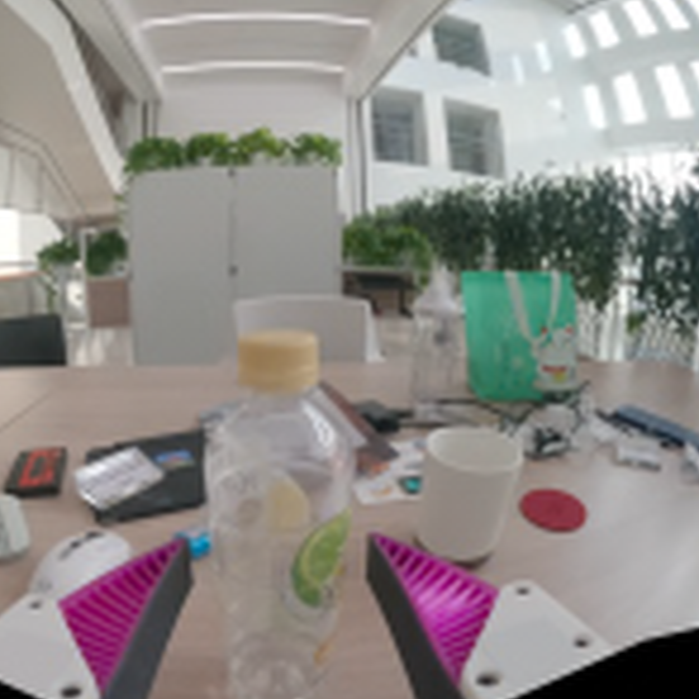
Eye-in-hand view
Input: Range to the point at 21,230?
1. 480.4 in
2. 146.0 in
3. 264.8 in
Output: 2
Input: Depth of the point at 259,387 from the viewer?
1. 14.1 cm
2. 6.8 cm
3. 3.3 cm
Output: 1
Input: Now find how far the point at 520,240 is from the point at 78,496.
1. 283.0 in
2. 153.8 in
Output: 2
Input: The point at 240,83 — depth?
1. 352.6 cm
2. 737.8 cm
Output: 2
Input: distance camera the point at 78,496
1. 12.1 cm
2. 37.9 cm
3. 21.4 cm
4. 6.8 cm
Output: 2
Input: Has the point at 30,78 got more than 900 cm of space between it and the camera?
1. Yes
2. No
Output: 2
